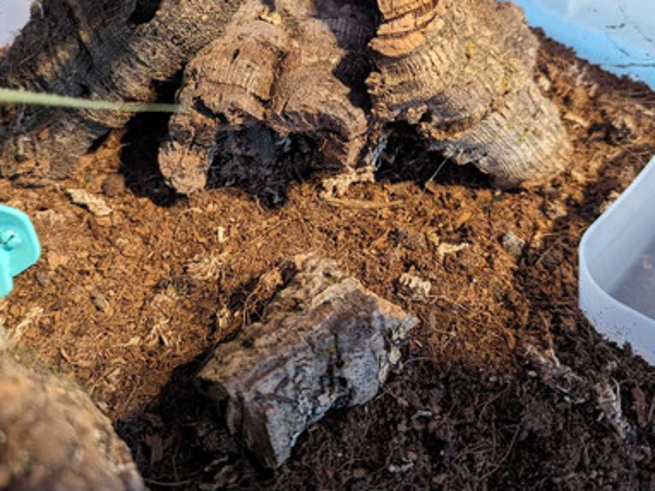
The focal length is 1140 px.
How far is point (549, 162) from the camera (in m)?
0.36
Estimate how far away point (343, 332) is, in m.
0.28
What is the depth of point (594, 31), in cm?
45.1
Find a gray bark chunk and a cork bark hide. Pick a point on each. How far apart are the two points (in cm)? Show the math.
Gray bark chunk: at (306, 357), depth ≈ 27.8 cm
Cork bark hide: at (288, 50), depth ≈ 33.7 cm
Offset in the image plane ≈ 8.1 cm
Depth offset = 33.7 - 27.8 = 5.9 cm
Straight-line distance = √(offset in the image plane² + depth offset²) = √(8.1² + 5.9²) = 10.0 cm
